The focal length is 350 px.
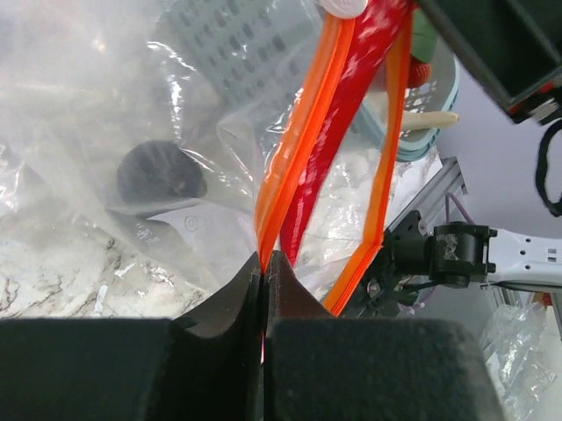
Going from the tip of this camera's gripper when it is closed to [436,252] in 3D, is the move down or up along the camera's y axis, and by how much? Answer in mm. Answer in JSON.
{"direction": "down", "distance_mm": 33}

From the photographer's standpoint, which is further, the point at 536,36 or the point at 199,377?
the point at 536,36

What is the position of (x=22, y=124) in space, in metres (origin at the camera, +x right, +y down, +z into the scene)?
(-0.200, -0.069, 0.260)

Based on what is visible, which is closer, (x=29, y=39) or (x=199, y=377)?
(x=199, y=377)

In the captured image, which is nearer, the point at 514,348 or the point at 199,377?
the point at 199,377

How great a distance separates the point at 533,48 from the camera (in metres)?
0.137

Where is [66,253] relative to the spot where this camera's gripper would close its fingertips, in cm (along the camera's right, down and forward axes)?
(-16.8, 1.3, 12.4)

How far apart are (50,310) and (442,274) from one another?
44.8 cm

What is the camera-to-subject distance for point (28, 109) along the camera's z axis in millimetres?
263

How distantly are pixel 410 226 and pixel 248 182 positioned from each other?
1.116 ft

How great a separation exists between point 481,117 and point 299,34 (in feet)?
1.803

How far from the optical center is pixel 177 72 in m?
0.345

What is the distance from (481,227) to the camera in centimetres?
45.2

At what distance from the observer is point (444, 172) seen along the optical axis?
71.1 centimetres

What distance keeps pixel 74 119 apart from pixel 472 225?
47.1cm

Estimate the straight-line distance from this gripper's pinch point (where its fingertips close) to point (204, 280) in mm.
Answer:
219

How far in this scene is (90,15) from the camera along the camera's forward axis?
0.971 ft

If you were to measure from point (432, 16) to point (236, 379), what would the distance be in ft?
0.521

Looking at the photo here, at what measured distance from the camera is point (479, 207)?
757 mm

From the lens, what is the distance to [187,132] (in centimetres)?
35.0

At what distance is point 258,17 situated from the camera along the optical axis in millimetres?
265

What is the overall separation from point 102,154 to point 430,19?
10.55 inches

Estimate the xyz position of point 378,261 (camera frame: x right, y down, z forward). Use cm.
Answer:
(14.6, 7.2, 53.1)

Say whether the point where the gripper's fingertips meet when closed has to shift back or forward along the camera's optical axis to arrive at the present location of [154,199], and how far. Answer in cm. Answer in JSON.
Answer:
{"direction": "forward", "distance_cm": 17.4}

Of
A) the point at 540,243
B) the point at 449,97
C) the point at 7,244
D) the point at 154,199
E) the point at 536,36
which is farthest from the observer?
the point at 540,243

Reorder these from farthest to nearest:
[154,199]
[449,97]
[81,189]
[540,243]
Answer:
[540,243], [449,97], [154,199], [81,189]

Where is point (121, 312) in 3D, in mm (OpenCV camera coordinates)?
(-141, 85, 297)
